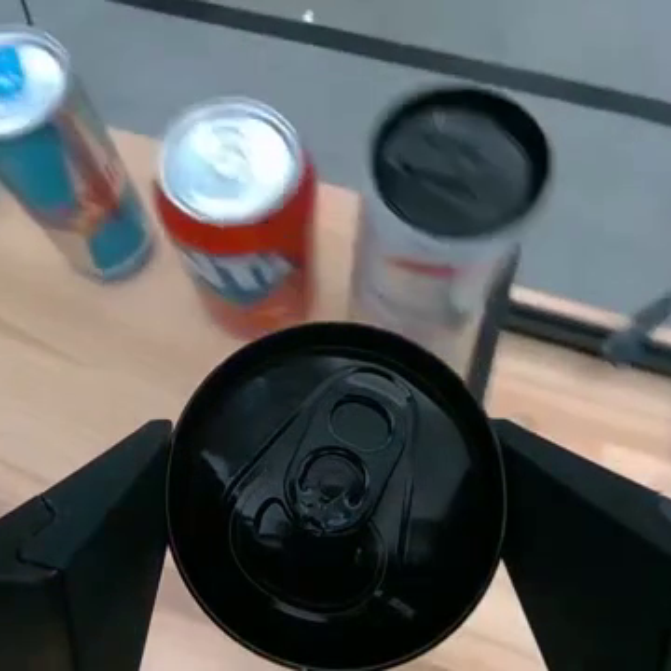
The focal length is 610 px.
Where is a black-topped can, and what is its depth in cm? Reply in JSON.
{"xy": [450, 207], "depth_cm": 17.8}
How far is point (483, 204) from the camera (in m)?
0.178
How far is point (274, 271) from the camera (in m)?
0.249
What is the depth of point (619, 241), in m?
1.399
